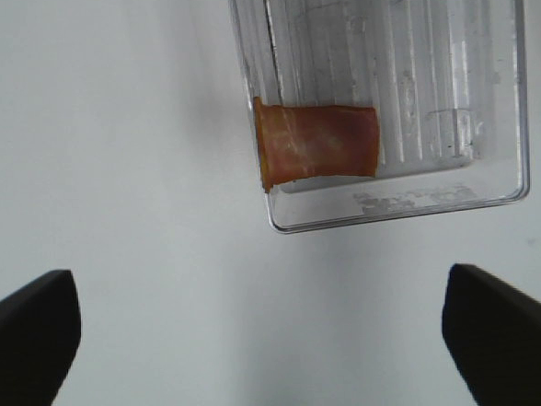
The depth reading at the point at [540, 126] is 27.4 cm.
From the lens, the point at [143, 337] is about 31.9 cm away.
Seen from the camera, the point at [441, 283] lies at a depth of 30.4 cm.
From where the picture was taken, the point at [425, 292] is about 30.6 cm away.
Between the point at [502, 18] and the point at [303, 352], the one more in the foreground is the point at [502, 18].
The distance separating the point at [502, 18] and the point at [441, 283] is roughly 16.4 cm.
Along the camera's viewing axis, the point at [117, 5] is 25.6 cm out.
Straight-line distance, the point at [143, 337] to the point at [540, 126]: 28.8 cm.
